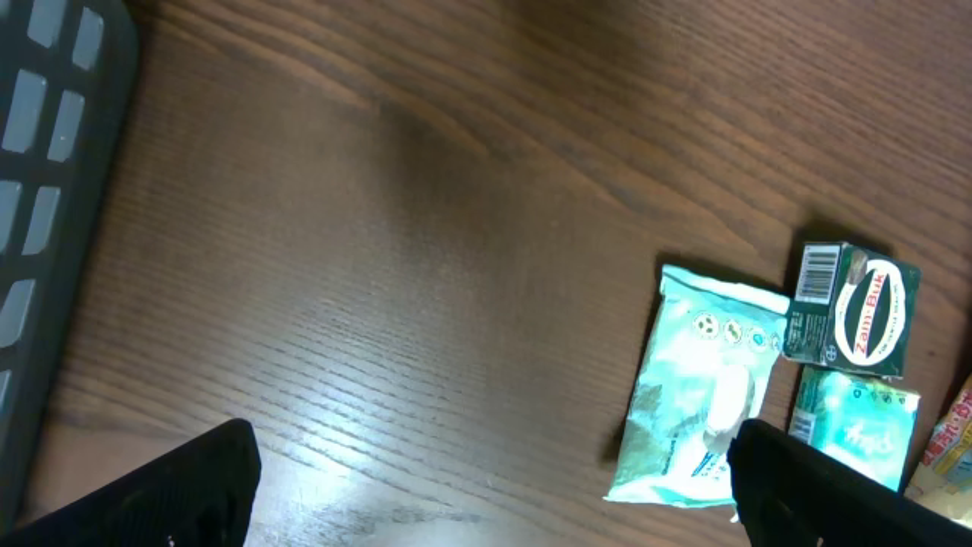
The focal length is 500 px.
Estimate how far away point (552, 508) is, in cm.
26.7
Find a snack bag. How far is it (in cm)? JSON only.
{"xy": [855, 415], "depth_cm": 25.4}
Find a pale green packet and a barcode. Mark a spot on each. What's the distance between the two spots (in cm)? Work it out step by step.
Pale green packet: pixel (720, 325), depth ≈ 24.4 cm
Barcode: pixel (817, 271), depth ≈ 25.9 cm
Difference across the image ≈ 6.5 cm
Depth difference = 25.9 − 24.4 = 1.5 cm
Total distance = √(difference across the image² + depth difference²) = √(6.5² + 1.5²) = 6.7 cm
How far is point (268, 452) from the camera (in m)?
0.247
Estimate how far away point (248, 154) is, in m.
0.240
